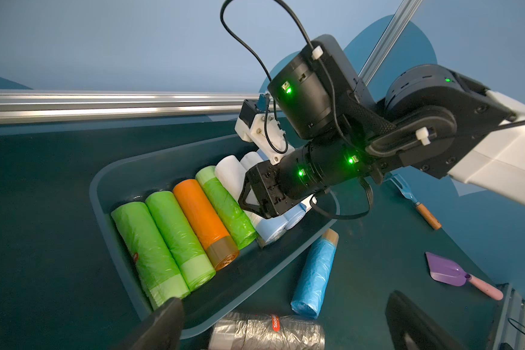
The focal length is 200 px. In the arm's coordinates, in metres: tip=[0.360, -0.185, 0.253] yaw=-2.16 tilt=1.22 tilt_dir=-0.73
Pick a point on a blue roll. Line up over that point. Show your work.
Blue roll: at (311, 289)
Where the gripper would land: (216, 347)
Offset right in the image ≈ 0.124 m
Offset up in the image ≈ 0.068 m
Image right, in the arm's axes = (cos(yaw), sin(yaw)) = (cos(-2.16), sin(-2.16)) = (-0.556, -0.831)
Image up, in the arm's axes = (-sin(yaw), cos(yaw)) = (0.831, -0.556)
Move = offset right × image right + offset up × image up = 0.124 × (-0.556, -0.831) + 0.068 × (0.831, -0.556) = (-0.012, -0.141) m
Target = tip + move = (0.360, -0.185) + (-0.012, -0.141) = (0.348, -0.326) m
Length of the move = √((-0.012)² + (-0.141)²) = 0.142 m
Already lined up (within 0.02 m)? 0.142 ≥ 0.02, so no
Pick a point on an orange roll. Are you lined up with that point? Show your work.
Orange roll: at (218, 245)
Where the gripper would land: (216, 347)
Offset right in the image ≈ -0.024 m
Offset up in the image ≈ 0.106 m
Image right, in the arm's axes = (cos(yaw), sin(yaw)) = (cos(-2.16), sin(-2.16)) = (-0.556, -0.831)
Image up, in the arm's axes = (-sin(yaw), cos(yaw)) = (0.831, -0.556)
Move = offset right × image right + offset up × image up = -0.024 × (-0.556, -0.831) + 0.106 × (0.831, -0.556) = (0.101, -0.039) m
Target = tip + move = (0.360, -0.185) + (0.101, -0.039) = (0.461, -0.224) m
Length of the move = √(0.101² + (-0.039)²) = 0.108 m
Lined up (within 0.02 m)? 0.108 ≥ 0.02, so no
